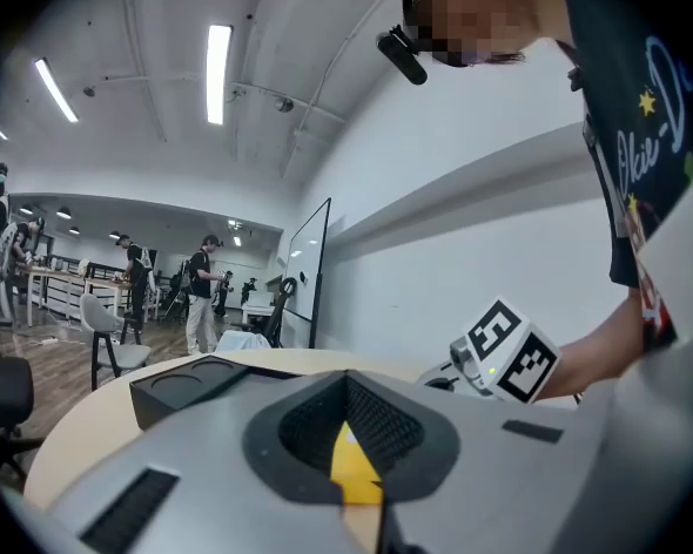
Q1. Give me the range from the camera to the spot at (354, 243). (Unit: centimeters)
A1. In camera coordinates, the spot at (354, 243) has a depth of 140.7 centimeters.

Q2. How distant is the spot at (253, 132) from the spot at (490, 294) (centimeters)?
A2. The real-world distance between the spot at (490, 294) and the spot at (253, 132) is approximately 325.3 centimeters.

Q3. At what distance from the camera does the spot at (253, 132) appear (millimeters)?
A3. The z-distance from the camera to the spot at (253, 132) is 2021 millimeters.

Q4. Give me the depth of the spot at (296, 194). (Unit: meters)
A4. The z-distance from the camera to the spot at (296, 194) is 3.084 meters.

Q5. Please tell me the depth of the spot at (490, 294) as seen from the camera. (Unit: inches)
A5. In camera coordinates, the spot at (490, 294) has a depth of 21.2 inches.

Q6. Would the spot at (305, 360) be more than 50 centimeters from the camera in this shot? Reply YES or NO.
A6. YES

